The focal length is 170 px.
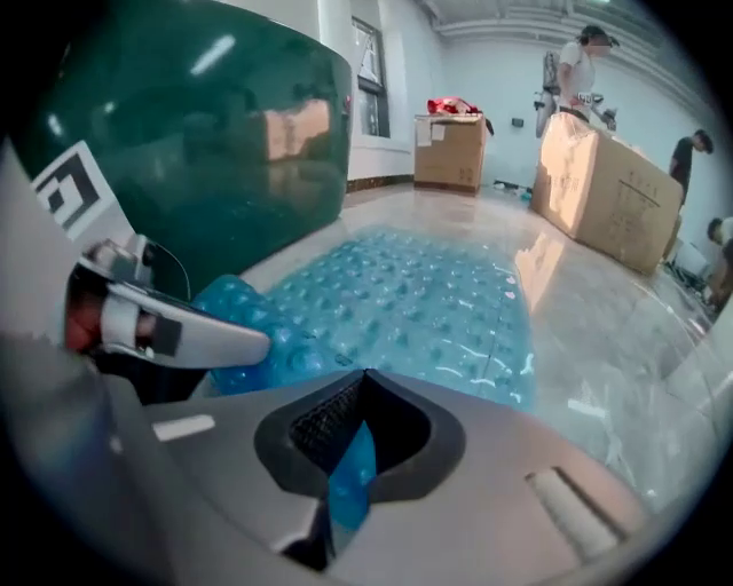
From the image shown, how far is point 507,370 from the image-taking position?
0.14 m

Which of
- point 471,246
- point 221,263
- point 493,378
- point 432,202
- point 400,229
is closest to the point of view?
point 493,378

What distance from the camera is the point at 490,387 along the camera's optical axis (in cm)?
13.3

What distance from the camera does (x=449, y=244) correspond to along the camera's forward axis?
0.39 metres

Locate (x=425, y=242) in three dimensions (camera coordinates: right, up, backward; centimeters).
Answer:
(13.8, 10.7, -40.0)

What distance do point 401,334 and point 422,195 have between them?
1.03 m

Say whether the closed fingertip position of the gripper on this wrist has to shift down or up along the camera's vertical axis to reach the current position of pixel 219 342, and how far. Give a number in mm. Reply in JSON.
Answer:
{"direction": "up", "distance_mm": 20}

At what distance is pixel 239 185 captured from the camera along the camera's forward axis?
0.876 ft

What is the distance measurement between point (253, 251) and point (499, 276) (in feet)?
1.70

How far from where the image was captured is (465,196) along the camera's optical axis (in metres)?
1.00

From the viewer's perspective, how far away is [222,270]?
0.30 m

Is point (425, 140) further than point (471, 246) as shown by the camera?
Yes

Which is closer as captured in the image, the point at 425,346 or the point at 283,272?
the point at 425,346

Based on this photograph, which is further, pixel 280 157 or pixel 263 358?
pixel 280 157

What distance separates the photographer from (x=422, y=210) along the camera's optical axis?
0.67 m

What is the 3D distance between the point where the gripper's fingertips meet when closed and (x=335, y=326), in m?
0.11

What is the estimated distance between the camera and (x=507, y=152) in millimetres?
1621

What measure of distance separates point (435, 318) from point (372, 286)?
0.352 feet

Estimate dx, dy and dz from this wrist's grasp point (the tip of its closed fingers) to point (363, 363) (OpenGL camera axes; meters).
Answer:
(0.003, -0.026, -0.063)

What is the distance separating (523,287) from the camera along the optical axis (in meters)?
0.24

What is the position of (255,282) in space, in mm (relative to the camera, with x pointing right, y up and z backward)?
(-219, 9, -307)

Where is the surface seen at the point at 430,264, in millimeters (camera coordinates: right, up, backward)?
(116, 41, -315)

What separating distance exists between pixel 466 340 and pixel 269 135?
19.69 inches

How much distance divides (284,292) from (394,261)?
0.21 metres

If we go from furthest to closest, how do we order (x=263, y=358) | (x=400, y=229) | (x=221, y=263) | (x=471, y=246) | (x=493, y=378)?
1. (x=400, y=229)
2. (x=471, y=246)
3. (x=221, y=263)
4. (x=493, y=378)
5. (x=263, y=358)

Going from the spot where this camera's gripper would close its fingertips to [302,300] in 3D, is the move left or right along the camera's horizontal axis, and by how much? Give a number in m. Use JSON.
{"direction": "left", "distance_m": 0.092}

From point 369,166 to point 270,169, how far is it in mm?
1154
